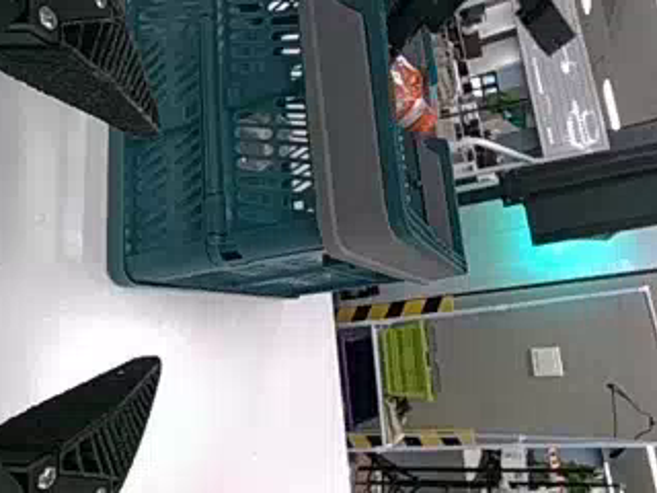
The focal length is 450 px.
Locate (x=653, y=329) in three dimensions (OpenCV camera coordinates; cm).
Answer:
(128.8, 33.0, 172.6)

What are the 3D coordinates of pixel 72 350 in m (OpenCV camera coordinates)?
(-0.185, 0.075, 0.324)

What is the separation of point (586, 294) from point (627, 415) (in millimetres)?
531

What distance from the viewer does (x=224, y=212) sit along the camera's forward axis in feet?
1.077

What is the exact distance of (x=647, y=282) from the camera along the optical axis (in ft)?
6.204

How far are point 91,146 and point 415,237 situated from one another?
27.4 centimetres

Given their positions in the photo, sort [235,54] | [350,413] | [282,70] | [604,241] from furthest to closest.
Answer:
1. [604,241]
2. [350,413]
3. [235,54]
4. [282,70]

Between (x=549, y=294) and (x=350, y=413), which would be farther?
(x=549, y=294)

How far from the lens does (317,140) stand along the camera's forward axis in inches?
11.61

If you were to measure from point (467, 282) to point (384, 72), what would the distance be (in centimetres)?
206.7

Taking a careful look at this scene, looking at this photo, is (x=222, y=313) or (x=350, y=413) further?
(x=350, y=413)

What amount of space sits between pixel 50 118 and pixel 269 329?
0.346 meters

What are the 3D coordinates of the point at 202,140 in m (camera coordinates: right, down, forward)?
(-0.098, -0.082, 0.347)

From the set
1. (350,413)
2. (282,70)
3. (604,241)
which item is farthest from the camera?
(604,241)

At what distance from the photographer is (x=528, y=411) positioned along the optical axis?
1.985 metres

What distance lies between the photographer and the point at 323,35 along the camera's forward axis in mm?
309

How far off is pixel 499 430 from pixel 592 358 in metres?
0.521

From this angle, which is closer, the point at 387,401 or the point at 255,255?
the point at 255,255

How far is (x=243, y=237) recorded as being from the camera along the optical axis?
318 millimetres

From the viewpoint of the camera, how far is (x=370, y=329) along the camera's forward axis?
2.055 metres

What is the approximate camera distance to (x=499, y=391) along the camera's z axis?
6.721ft

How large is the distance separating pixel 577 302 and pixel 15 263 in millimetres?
2154

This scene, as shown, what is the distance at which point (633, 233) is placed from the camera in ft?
6.405
